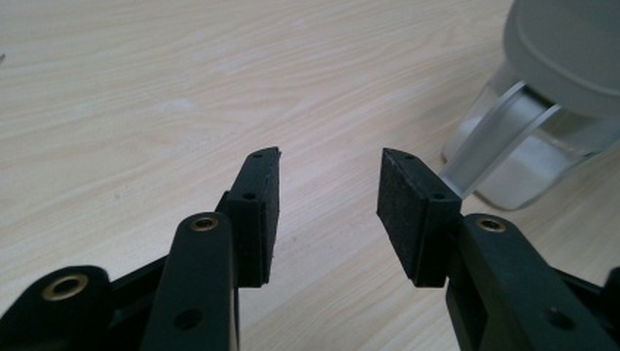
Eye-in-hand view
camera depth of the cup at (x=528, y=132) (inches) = 6.1
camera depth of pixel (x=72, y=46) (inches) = 10.5
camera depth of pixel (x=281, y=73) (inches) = 11.2
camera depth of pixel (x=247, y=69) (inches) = 11.0
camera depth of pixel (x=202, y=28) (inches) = 12.2
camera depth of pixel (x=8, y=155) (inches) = 7.7
